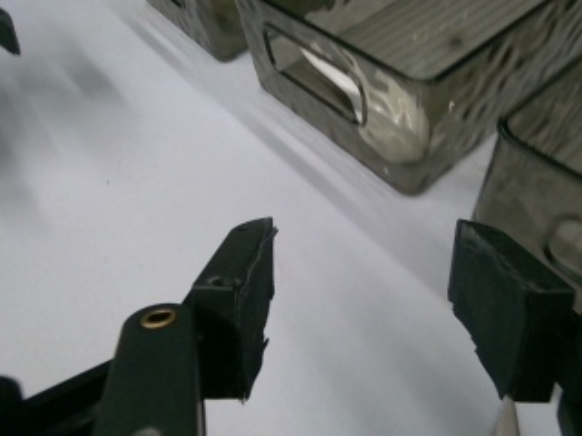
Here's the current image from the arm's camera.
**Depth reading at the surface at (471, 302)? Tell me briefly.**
About 0.087 m.

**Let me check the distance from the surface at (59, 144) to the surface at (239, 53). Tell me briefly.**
It's about 0.146 m.

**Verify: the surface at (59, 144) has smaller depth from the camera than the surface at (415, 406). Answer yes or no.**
No.

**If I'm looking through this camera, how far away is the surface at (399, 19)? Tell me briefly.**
About 0.304 m from the camera.

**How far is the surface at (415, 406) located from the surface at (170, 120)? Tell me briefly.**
They're about 0.235 m apart.

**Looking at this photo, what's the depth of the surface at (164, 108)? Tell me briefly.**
About 0.292 m.

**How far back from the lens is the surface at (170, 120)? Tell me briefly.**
0.284 m from the camera.

